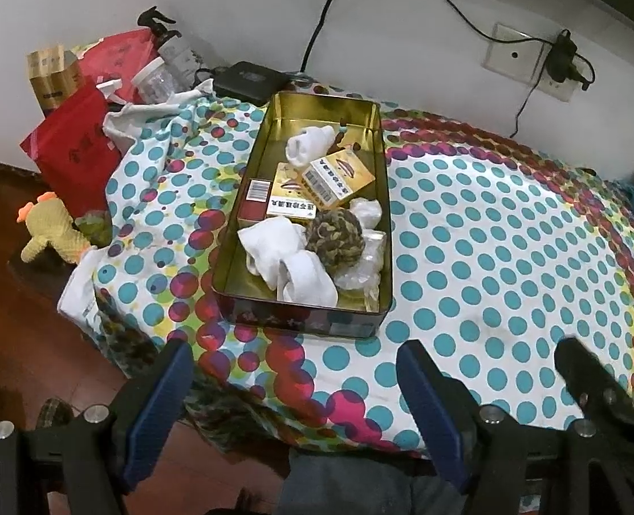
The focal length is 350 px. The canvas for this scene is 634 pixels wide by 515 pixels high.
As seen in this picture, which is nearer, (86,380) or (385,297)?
(385,297)

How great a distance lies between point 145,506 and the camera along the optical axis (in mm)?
618

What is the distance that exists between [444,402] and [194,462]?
83.7cm

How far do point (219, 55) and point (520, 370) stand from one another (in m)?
0.705

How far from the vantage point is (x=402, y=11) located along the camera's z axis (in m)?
0.440

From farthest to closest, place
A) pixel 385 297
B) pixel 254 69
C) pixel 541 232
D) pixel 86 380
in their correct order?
pixel 86 380, pixel 254 69, pixel 541 232, pixel 385 297

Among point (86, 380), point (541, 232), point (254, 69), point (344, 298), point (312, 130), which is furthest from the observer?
point (86, 380)

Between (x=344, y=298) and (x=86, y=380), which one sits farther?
(x=86, y=380)

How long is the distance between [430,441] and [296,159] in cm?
33.0

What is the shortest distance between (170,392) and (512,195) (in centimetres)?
51.9

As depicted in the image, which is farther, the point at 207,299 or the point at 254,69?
the point at 254,69

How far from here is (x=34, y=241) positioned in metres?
0.467

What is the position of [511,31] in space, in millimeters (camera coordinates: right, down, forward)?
(313, -348, 400)

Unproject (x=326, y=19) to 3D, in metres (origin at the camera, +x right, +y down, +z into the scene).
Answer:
(0.023, -0.394, 0.484)

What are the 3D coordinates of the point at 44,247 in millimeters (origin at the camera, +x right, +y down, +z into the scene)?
(-470, -13, 471)

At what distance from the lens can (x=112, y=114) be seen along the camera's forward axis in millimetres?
440

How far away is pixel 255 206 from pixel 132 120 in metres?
0.300

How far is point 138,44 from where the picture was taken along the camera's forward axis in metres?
0.511

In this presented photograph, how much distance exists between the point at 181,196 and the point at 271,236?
16.5cm

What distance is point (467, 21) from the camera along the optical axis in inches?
16.33

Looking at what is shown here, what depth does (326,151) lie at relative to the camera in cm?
38.8

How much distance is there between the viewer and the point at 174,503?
2.086ft

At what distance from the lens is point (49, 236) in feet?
1.553
